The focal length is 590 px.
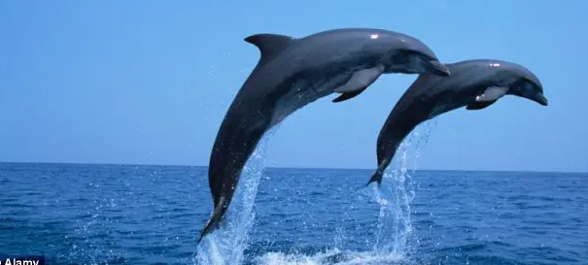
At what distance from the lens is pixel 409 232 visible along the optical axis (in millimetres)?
19134

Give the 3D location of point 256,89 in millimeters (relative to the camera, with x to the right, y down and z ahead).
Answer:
(-431, -487, 6680)

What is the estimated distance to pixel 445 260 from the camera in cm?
1413

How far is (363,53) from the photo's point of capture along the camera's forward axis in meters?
6.72

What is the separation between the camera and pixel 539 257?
15.1 meters

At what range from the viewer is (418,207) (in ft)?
103

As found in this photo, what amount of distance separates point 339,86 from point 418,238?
1238 cm

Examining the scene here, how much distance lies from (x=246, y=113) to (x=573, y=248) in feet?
44.4

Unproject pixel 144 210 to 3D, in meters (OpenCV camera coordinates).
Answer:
(-6.68, 3.47, 26.24)

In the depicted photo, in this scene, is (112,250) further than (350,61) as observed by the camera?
Yes

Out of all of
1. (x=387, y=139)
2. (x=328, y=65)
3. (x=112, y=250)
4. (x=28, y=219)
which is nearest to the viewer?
(x=328, y=65)

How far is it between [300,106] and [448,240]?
40.3 feet

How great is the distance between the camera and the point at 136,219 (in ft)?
71.7

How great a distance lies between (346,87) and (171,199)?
2836 centimetres

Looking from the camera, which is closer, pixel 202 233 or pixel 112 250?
pixel 202 233

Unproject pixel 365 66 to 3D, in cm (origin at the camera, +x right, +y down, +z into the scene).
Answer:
(83, -76, 677)

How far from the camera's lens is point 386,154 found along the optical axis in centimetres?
885

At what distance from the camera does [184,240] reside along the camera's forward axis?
16.7m

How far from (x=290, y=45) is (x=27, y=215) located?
725 inches

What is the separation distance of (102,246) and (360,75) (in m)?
11.0

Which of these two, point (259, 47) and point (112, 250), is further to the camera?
point (112, 250)

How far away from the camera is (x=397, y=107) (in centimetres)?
866

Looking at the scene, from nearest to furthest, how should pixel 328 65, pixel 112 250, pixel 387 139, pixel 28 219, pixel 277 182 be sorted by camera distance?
pixel 328 65 → pixel 387 139 → pixel 112 250 → pixel 28 219 → pixel 277 182
